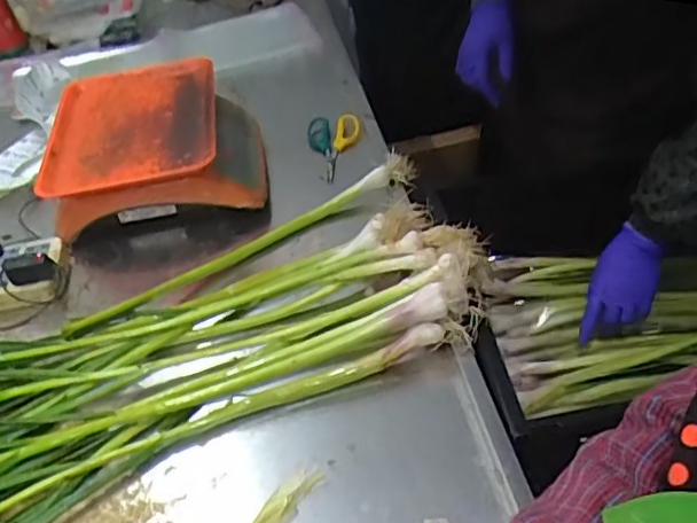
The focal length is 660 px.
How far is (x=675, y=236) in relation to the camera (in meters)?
0.785

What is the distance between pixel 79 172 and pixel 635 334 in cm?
75.4

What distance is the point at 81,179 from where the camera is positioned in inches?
33.71

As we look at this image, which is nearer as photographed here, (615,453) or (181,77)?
(615,453)

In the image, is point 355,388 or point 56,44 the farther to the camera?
point 56,44

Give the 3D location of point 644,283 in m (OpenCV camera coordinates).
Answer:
(0.364, 0.027, 0.814)

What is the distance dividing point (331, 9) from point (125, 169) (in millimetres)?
712

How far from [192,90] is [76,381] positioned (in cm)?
48.0

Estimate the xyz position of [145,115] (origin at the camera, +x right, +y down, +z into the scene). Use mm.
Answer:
(-286, -206, 934)

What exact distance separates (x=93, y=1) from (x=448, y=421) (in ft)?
3.661

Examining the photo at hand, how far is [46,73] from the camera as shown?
1.189 metres

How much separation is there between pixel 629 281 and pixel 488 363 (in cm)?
27.8

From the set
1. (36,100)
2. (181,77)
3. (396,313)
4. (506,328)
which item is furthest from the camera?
(36,100)

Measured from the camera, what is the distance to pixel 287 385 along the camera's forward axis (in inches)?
27.85

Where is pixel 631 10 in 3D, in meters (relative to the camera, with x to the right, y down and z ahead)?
(0.256, -0.227, 0.602)

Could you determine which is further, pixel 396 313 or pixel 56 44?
pixel 56 44

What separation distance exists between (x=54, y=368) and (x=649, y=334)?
72.9 cm

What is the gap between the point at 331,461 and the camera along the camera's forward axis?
653 mm

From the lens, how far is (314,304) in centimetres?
79.8

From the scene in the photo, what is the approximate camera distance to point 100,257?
919 millimetres

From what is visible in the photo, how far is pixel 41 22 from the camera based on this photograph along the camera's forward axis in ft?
4.353

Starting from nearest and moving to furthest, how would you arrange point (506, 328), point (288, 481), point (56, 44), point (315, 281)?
point (288, 481) → point (315, 281) → point (506, 328) → point (56, 44)

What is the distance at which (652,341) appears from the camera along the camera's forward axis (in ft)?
2.823
